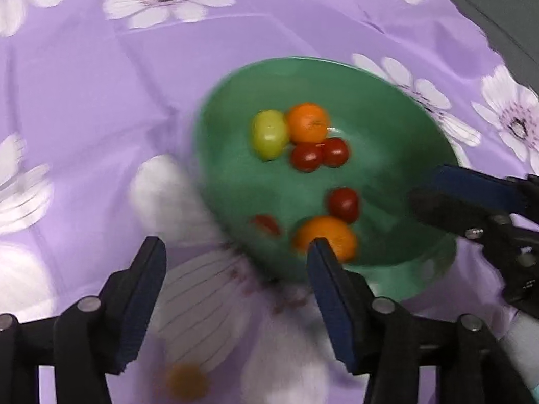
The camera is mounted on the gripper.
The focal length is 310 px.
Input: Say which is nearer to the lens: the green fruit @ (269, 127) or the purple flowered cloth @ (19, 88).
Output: The green fruit, it seems.
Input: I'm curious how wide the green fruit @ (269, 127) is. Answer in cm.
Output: I'd estimate 3.4 cm.
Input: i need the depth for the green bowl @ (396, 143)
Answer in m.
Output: It's about 0.275 m away.
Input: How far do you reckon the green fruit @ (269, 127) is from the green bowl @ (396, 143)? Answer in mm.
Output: They're about 125 mm apart.
